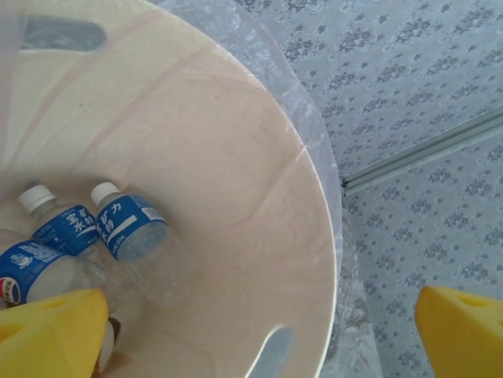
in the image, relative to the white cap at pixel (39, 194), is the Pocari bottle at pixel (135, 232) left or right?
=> right
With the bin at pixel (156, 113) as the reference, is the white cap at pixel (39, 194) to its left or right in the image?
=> left
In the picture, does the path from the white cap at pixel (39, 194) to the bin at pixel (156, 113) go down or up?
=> up
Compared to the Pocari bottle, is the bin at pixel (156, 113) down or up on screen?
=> up
